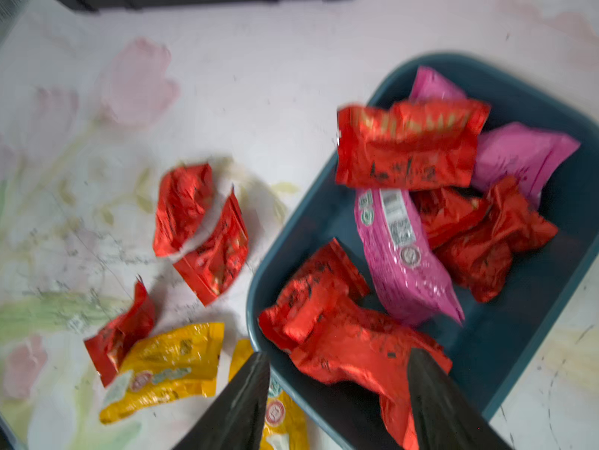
Operator: Which way should a virtual pan shift the view, left or right, so that the red tea bag located at (108,345) drifts toward the edge?
Robot: right
Operator: To slide the red tea bag located at (108,345) to the horizontal centre of the photo, which way should it move, right or left?
Robot: right
